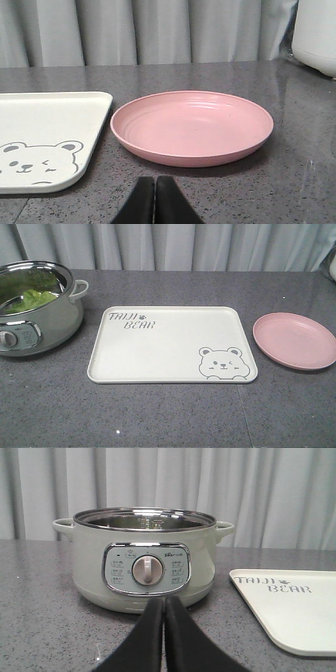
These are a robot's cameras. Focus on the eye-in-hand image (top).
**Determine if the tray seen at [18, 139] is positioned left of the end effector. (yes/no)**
Yes

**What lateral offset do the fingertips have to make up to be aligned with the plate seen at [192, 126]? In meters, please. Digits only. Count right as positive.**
+0.053

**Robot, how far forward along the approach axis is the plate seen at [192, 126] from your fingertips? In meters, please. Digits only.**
0.302

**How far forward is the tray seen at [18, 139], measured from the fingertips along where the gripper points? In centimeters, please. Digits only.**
28.5

